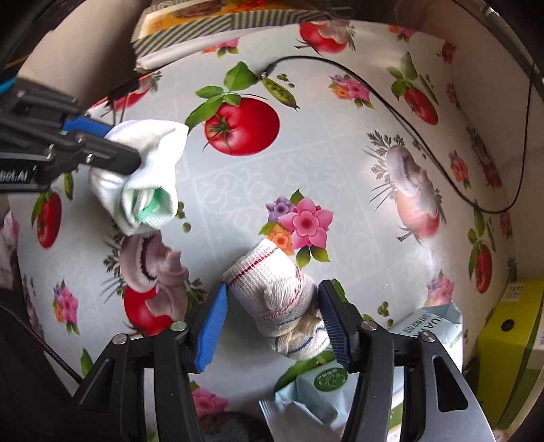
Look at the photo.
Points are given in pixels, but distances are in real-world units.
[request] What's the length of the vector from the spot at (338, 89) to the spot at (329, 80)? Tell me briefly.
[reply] 0.7 inches or so.
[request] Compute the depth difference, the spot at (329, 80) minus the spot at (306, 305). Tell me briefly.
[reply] About 3.0 inches.
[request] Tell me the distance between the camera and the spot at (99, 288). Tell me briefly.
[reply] Somewhere near 5.4 inches.
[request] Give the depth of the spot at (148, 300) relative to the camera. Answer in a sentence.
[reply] The depth is 5.5 inches.
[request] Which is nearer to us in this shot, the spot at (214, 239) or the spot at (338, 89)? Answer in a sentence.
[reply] It's the spot at (214, 239).
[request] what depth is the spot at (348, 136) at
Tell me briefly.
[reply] 6.9 inches from the camera.
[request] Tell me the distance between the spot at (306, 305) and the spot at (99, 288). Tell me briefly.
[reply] Roughly 7.0 inches.
